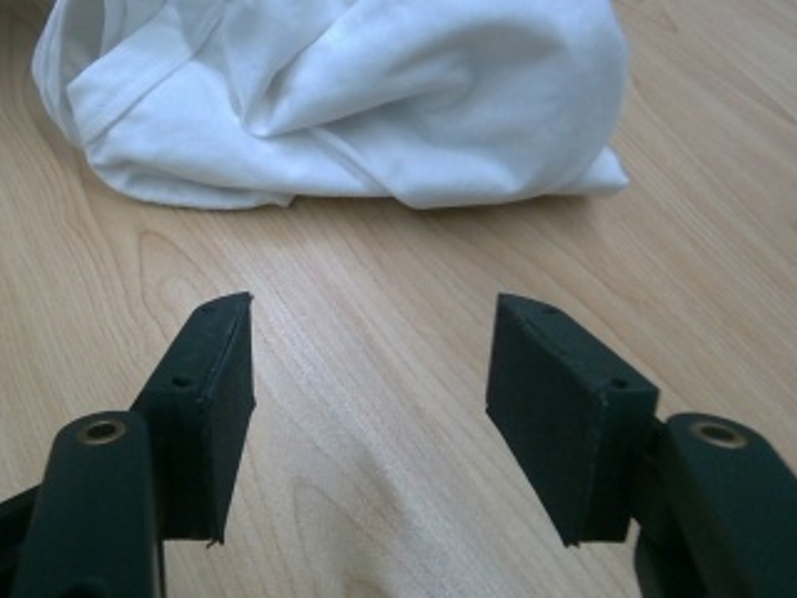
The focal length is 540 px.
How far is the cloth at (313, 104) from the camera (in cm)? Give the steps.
Actual span ~ 19.2 cm
Endpoints: (46, 104), (618, 104)
Span in the image = 618 - 46 = 572 px
Distance from the camera = focal length * actual span / span in the image = 540 * 19.2 / 572 = 18.1 cm
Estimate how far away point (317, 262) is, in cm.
18.6
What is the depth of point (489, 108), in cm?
17.5
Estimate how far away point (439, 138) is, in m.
0.18
